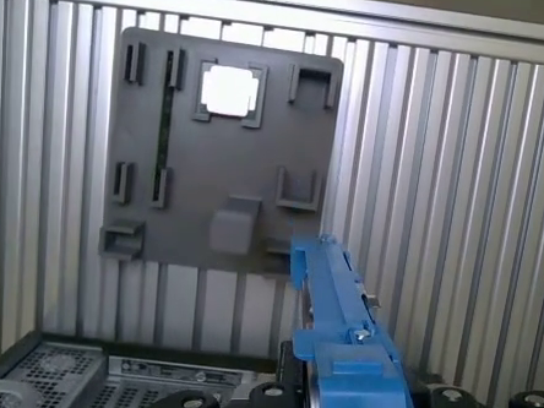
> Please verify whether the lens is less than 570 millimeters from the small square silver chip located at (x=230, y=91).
Yep.
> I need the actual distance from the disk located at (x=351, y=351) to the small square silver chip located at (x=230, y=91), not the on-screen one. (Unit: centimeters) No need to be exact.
Approximately 35 centimeters.
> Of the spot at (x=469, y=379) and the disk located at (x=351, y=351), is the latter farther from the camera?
Nope.
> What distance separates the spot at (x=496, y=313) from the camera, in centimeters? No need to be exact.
Approximately 48 centimeters.
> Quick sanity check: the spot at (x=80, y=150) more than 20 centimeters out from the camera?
Yep.
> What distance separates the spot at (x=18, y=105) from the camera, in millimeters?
Approximately 460 millimeters.
